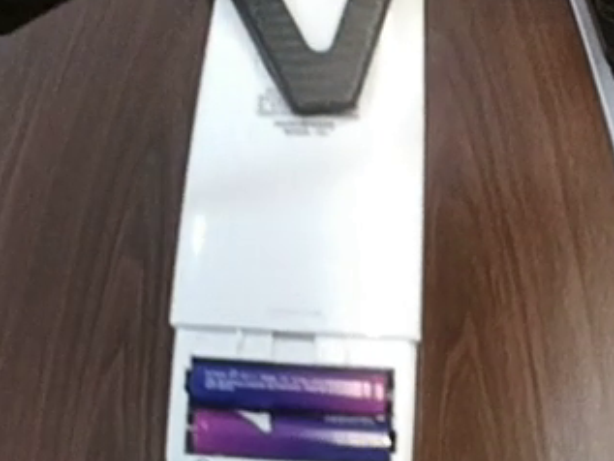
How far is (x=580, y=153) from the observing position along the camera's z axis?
31.9 centimetres

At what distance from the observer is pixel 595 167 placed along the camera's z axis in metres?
0.312

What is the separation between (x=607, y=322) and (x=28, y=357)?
325 mm

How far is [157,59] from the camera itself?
1.577 ft

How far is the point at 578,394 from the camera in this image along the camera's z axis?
0.842 ft

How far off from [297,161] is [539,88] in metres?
0.251

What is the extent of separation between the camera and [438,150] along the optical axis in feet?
1.144

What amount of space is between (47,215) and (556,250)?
32.8 centimetres

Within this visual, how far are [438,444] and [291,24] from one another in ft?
0.628

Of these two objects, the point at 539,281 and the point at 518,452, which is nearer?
the point at 518,452

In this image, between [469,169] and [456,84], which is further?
[456,84]

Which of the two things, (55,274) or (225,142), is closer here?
(225,142)

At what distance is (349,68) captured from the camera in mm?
150

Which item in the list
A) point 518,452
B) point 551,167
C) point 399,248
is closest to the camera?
point 399,248

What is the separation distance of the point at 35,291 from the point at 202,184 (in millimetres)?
296

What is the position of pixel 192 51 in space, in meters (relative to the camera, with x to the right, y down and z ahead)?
(-0.085, -0.134, 0.470)

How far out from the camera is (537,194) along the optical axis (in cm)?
31.5

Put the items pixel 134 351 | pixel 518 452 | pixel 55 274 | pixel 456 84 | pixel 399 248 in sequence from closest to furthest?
pixel 399 248, pixel 518 452, pixel 134 351, pixel 456 84, pixel 55 274

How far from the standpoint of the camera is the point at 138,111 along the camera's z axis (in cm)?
45.3

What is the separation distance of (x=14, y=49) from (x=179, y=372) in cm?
55.8

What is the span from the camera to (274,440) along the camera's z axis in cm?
13.0

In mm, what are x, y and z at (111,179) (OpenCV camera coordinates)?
(-131, -36, 425)

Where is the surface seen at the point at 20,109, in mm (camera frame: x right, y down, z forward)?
(-244, -108, 518)
